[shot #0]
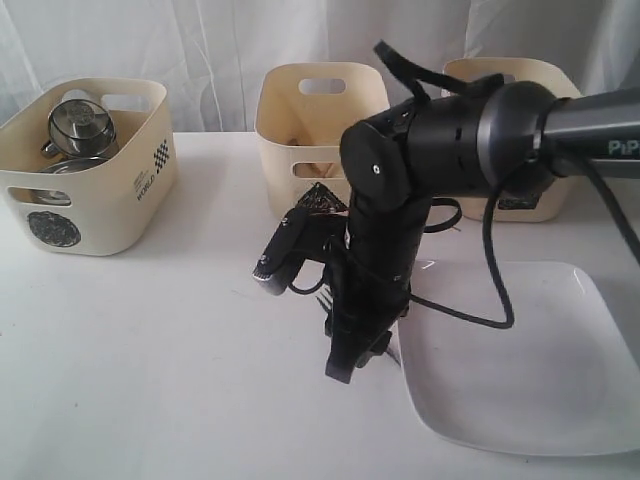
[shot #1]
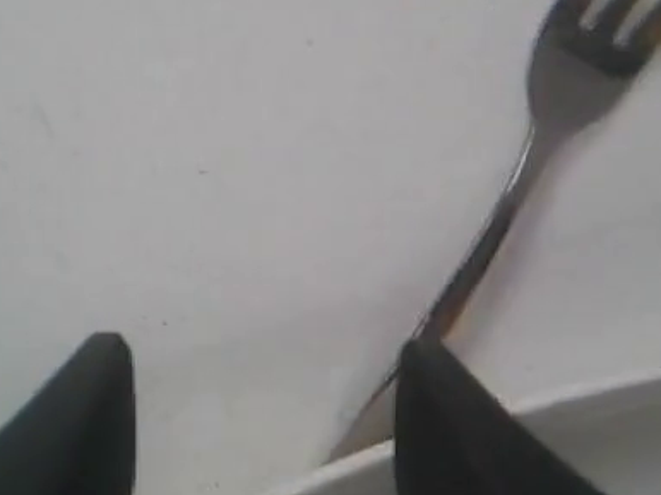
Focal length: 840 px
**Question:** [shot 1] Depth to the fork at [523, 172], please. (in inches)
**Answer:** 6.9 inches

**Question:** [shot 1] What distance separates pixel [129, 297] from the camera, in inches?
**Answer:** 6.8 inches

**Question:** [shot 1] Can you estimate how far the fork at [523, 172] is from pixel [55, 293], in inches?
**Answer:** 3.9 inches

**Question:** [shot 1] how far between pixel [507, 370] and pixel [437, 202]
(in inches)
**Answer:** 1.6 inches

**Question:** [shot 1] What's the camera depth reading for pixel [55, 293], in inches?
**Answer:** 6.7 inches

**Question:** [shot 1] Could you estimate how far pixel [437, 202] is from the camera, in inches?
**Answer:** 7.0 inches

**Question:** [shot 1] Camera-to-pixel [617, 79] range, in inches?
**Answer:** 6.7 inches

